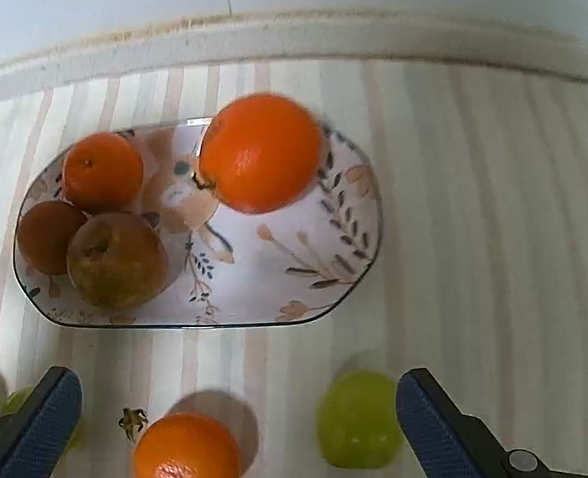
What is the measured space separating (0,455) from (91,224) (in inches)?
7.93

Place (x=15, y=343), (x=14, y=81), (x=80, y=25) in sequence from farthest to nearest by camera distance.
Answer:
(x=14, y=81) > (x=80, y=25) > (x=15, y=343)

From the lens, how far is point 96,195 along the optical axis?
0.27m

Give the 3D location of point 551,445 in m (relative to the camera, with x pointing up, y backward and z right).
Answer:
(-0.149, -0.244, 0.200)

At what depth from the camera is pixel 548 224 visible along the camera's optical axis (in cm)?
30.4

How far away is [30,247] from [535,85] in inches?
18.53

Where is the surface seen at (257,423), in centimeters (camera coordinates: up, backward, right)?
(-12.1, -25.8, -2.1)

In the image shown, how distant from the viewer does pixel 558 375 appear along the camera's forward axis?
26.2 cm

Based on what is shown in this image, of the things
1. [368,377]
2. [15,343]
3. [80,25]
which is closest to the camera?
[368,377]

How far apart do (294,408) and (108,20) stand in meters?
0.35

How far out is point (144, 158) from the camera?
314mm

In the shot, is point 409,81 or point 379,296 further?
point 409,81

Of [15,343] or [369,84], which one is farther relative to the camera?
[369,84]

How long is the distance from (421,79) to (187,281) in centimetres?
27.0

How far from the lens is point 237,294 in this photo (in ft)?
0.91

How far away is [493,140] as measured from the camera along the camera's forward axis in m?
0.33

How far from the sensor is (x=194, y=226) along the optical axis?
0.983ft

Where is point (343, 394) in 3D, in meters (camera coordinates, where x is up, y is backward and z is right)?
(-0.087, -0.227, 0.030)

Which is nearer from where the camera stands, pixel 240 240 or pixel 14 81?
pixel 240 240

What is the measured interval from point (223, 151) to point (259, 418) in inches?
6.79

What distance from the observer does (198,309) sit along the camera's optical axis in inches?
10.55

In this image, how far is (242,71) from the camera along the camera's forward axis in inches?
14.18

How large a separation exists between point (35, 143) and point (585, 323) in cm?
51.6
